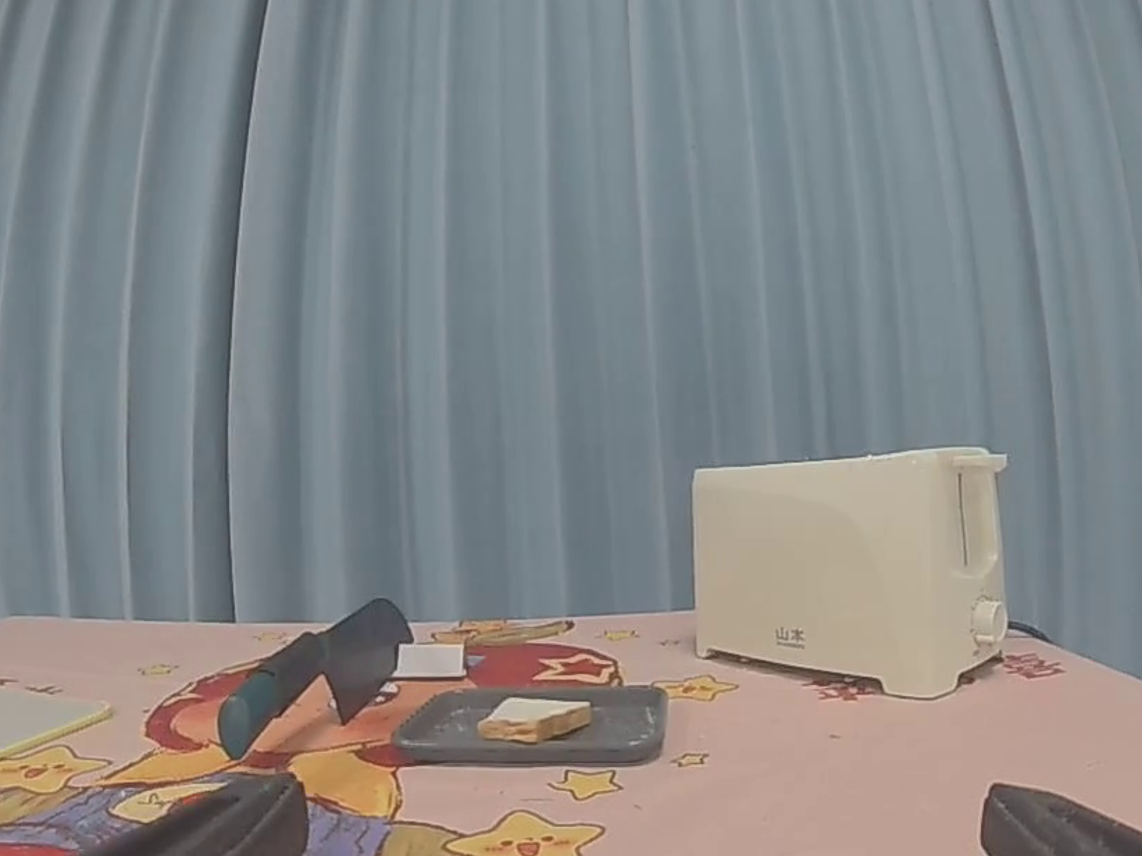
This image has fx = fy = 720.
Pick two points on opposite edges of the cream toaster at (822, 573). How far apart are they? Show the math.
True span ≈ 24.0 cm
Edge pixels: (693, 575), (1004, 572)
Apparent span = √((1004 − 693)² + (575 − 572)²) = 311 px
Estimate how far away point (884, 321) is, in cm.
133.7
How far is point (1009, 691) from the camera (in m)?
0.43
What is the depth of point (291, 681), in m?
0.37
